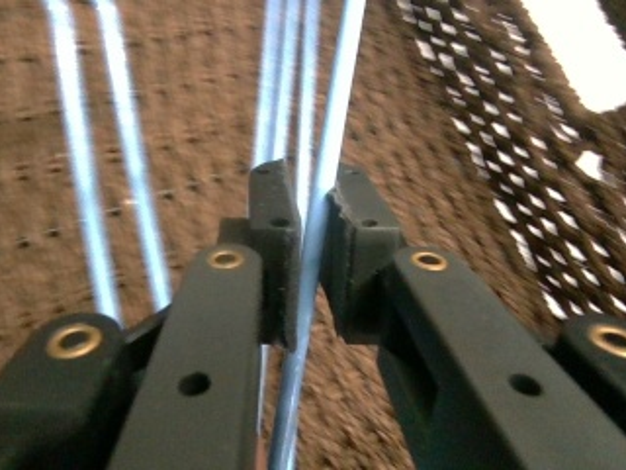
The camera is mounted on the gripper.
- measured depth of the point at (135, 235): 161 millimeters
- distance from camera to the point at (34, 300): 140 millimeters
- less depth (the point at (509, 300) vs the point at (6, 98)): the point at (6, 98)
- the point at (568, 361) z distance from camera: 65 millimeters
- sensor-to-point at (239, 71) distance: 200 millimeters
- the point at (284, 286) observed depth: 87 millimeters
